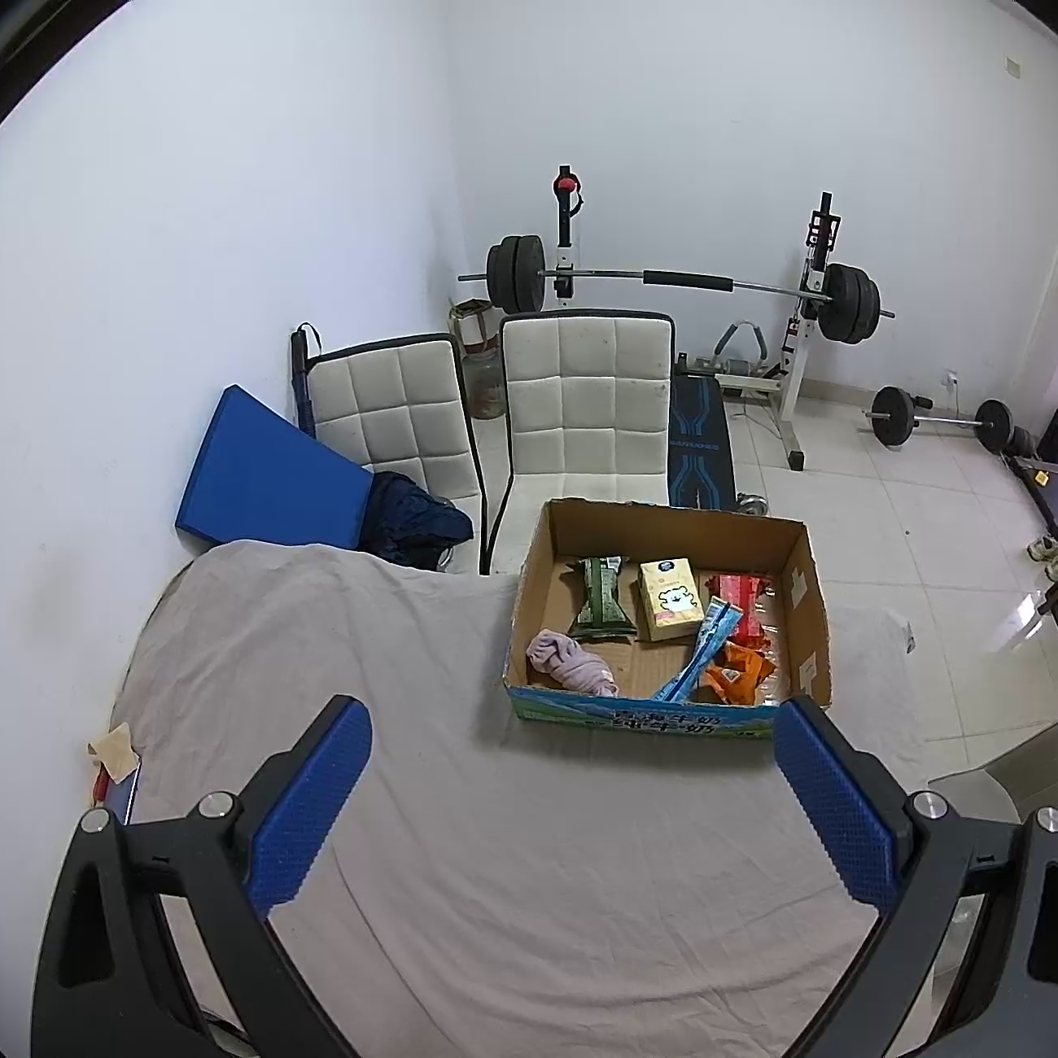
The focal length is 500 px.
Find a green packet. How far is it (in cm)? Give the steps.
Position in the image: (604, 618)
Opposite edges: (599, 557), (602, 639)
Apparent size = √((602 − 599)² + (639 − 557)²) = 82 px
Actual size ≈ 10.0 cm
Depth = focal length × actual size ÷ apparent size = 500 × 10.0 ÷ 82 = 61.0 cm
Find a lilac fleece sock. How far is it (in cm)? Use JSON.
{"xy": [549, 652], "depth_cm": 53.8}
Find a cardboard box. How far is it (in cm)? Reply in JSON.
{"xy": [721, 541], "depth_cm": 62.1}
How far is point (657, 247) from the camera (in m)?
1.770
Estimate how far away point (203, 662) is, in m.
0.565
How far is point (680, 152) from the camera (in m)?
1.443
